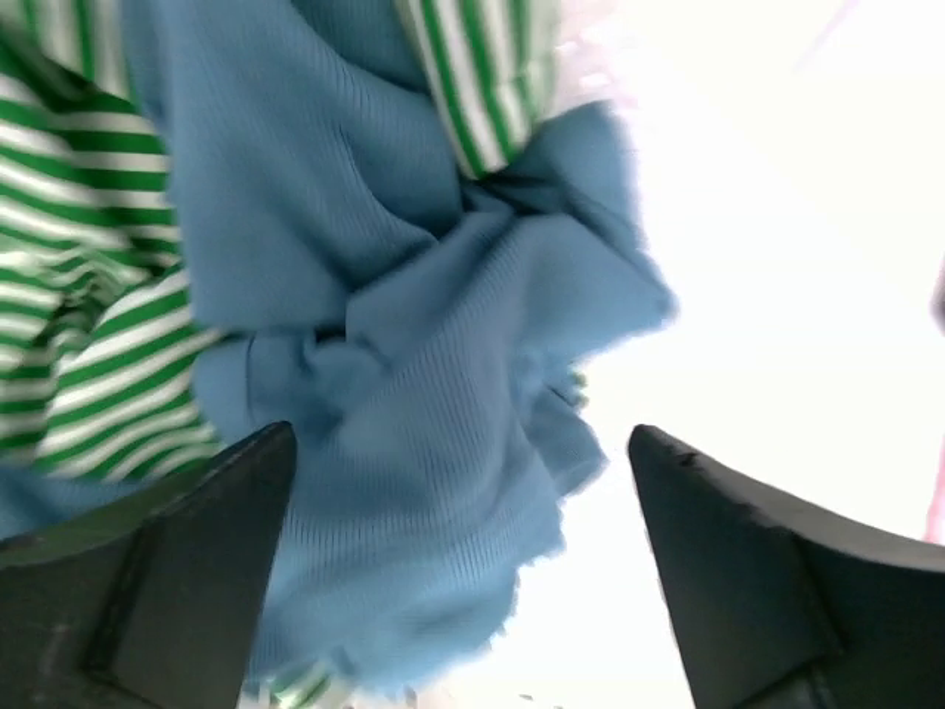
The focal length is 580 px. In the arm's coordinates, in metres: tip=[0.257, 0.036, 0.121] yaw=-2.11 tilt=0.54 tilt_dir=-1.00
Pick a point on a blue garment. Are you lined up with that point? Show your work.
Blue garment: pixel (428, 370)
Where the gripper would land: (465, 430)
Error right in the picture ≈ -0.008 m
Error up in the picture ≈ 0.015 m
Picture right, in the arm's axes = (cos(yaw), sin(yaw)) = (cos(-2.11), sin(-2.11)) = (-0.513, -0.858)
Picture up, in the arm's axes = (-sin(yaw), cos(yaw)) = (0.858, -0.513)
Move = error right × picture right + error up × picture up = -0.008 × (-0.513, -0.858) + 0.015 × (0.858, -0.513) = (0.017, -0.001) m
Goal = tip + move = (0.257, 0.036) + (0.017, -0.001) = (0.274, 0.035) m
Length of the move = √(0.017² + (-0.001)²) = 0.017 m
Lined up (within 0.02 m)? 0.017 < 0.02, so yes
